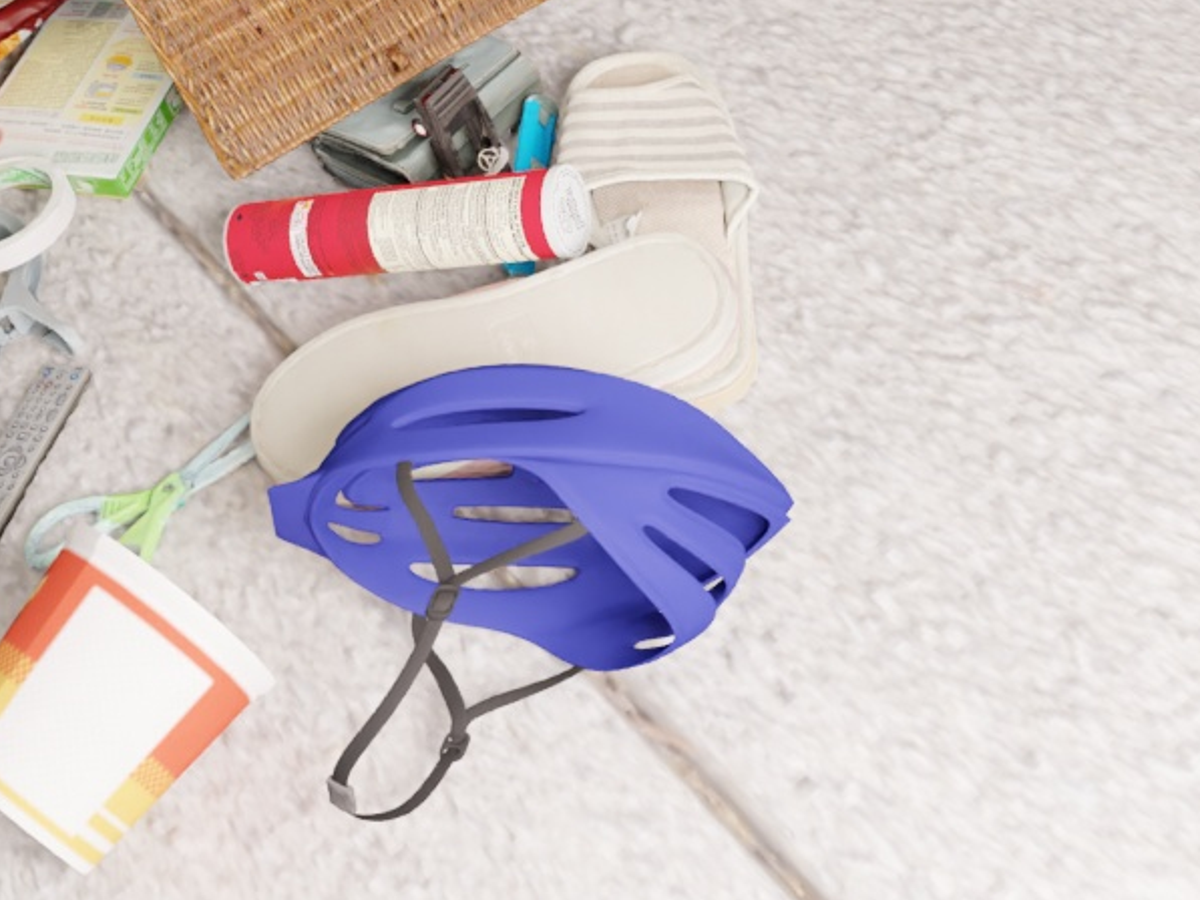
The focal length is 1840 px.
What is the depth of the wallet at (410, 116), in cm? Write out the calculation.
Edges: (341, 184), (538, 72)
Physical span across the view ≈ 14.2 cm
Apparent span = √((538 - 341)² + (184 - 72)²) = 227 px
Depth = focal length · physical span / apparent span = 1840 · 14.2 / 227 = 115.1 cm
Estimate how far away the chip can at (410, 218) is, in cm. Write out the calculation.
Edges: (225, 248), (593, 209)
Physical span across the view ≈ 21.1 cm
Apparent span = √((593 - 225)² + (248 - 209)²) = 370 px
Depth = focal length · physical span / apparent span = 1840 · 21.1 / 370 = 104.9 cm
